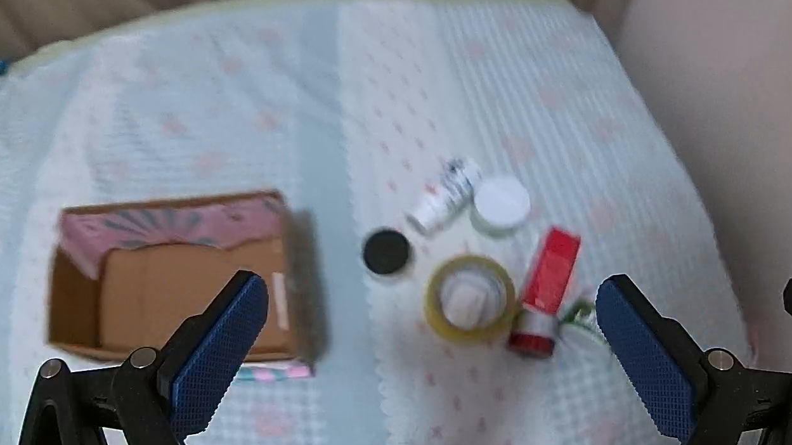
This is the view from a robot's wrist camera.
What's the distance between the tape roll at x=468, y=298 and the black lid at x=385, y=250, in mm?
Answer:
~111 millimetres.
Teleop here, how wide is the black lid so I can set the jaws, in mm?
Answer:
~55 millimetres.
I'm about to grab the white round jar. How wide is it, in mm?
Answer:
~73 millimetres.
How far away does the small white bottle sit from the point where this was shot, in mm?
Answer:
~461 millimetres.
What's the depth of the open cardboard box in this frame, in mm?
Answer:
~394 millimetres.
How far does the bed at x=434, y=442 lie from the point of view of this shot, in mm?
Answer:
~329 millimetres.
